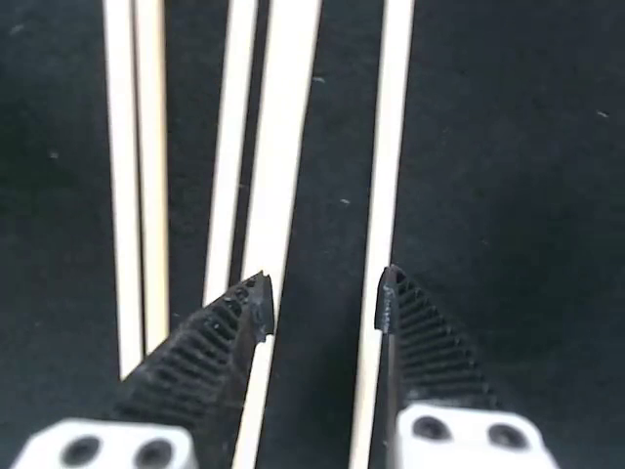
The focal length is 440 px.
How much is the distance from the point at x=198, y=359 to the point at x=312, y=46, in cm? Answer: 8.9 cm
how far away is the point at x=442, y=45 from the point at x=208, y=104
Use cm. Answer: 7.0 cm
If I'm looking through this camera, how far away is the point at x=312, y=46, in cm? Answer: 12.6 cm
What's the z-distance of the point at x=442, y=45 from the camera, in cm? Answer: 12.9 cm
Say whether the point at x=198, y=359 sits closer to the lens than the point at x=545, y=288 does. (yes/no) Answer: yes
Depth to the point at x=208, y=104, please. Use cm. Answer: 12.7 cm
